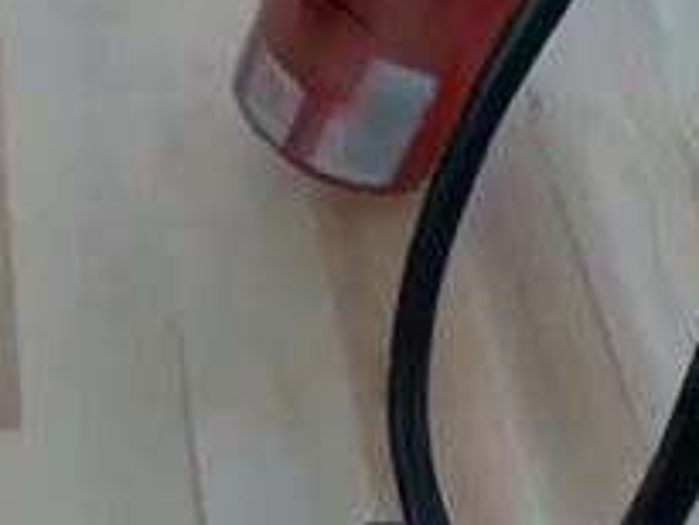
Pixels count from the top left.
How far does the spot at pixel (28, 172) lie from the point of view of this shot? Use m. 0.344 m
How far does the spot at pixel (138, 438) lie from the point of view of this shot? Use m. 0.297 m
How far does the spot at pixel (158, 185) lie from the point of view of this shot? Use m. 0.343 m
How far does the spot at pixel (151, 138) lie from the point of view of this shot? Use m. 0.352 m
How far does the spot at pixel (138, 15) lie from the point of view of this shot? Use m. 0.380 m
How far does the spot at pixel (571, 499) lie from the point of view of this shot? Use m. 0.293 m
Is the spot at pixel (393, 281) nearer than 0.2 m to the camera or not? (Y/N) N
